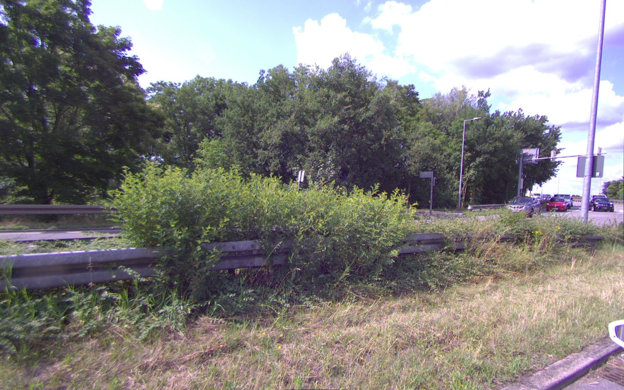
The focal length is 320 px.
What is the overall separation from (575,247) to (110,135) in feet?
55.6

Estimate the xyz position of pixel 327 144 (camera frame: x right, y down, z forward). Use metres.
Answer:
(1.04, -4.08, 25.48)

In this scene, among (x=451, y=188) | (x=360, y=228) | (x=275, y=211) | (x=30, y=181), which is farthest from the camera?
(x=451, y=188)

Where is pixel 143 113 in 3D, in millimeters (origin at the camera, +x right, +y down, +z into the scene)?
(-7661, -3598, 14360)

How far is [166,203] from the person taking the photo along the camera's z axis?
3190mm

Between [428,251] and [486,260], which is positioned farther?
[486,260]

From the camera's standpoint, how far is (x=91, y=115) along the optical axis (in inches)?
497

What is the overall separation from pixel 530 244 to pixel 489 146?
95.1ft

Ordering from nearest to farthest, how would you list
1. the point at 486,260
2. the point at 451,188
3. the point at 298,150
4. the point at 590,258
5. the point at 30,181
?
the point at 486,260
the point at 590,258
the point at 30,181
the point at 298,150
the point at 451,188

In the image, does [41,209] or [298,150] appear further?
[298,150]

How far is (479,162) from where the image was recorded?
33488 millimetres

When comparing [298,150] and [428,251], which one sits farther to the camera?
[298,150]

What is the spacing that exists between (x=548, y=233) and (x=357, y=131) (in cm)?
1815

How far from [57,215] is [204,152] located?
15.2 m

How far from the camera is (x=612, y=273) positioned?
228 inches

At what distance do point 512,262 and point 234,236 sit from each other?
464 centimetres

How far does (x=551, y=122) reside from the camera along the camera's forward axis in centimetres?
4868

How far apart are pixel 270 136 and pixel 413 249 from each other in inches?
666

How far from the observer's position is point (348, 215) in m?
4.35

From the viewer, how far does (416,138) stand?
29234mm

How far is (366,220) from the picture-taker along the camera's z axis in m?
4.53

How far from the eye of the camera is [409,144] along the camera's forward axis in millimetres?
28360

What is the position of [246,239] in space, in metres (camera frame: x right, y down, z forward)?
(-0.80, 0.47, 3.75)
